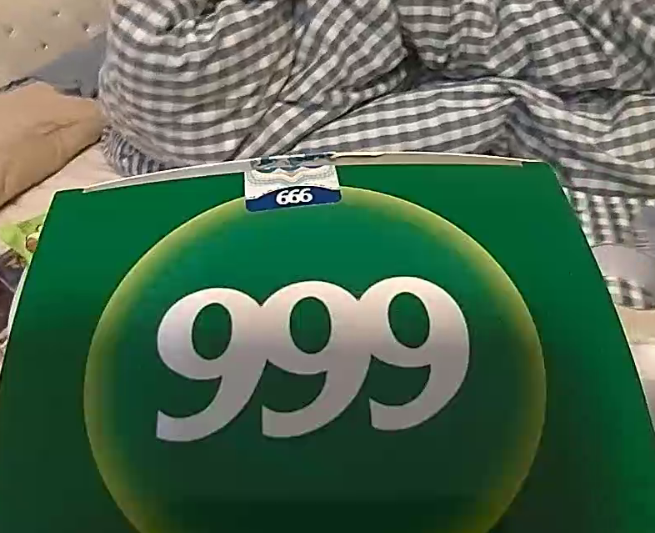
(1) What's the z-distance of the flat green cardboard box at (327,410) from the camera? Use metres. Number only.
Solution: 0.071
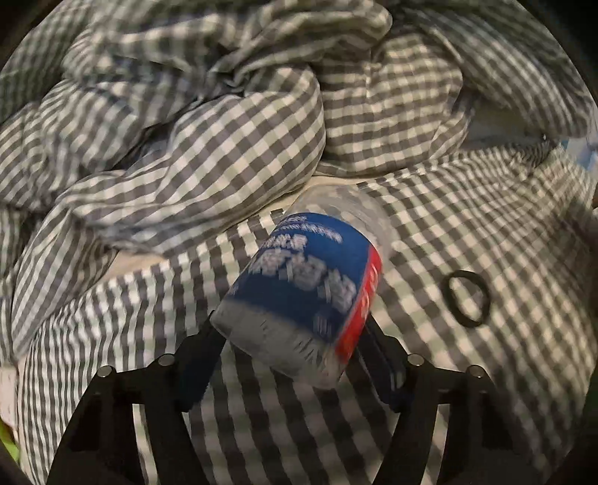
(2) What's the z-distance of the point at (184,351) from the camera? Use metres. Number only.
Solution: 0.080
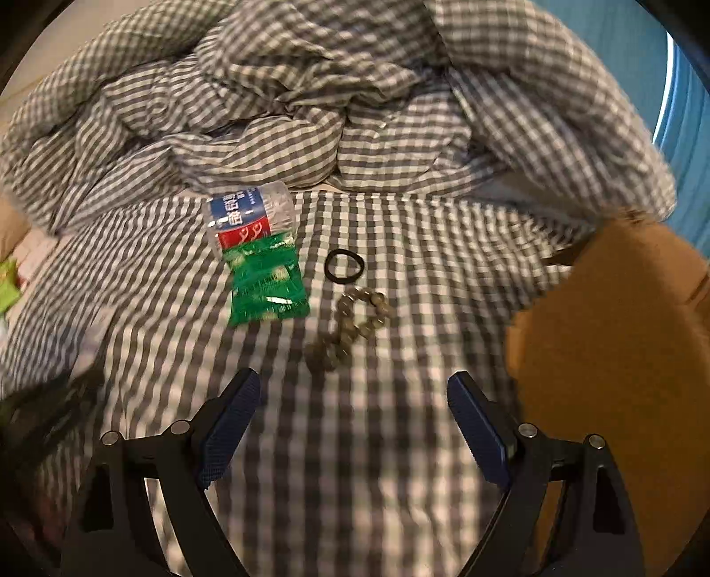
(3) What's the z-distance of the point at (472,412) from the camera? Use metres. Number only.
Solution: 0.083
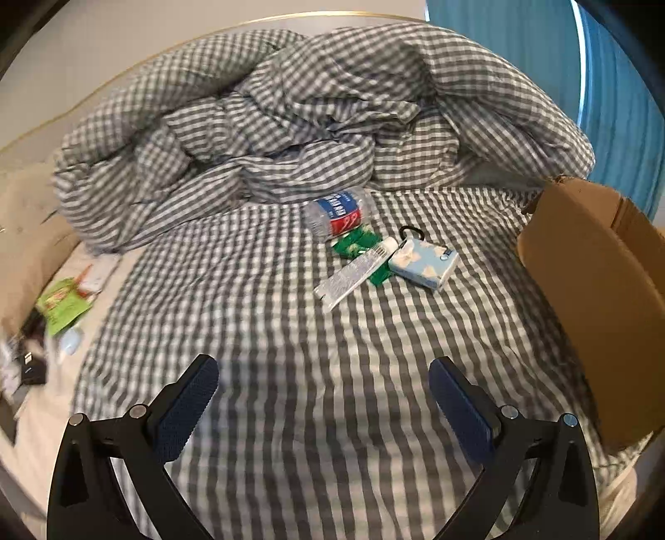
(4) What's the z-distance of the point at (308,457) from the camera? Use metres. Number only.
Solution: 0.163
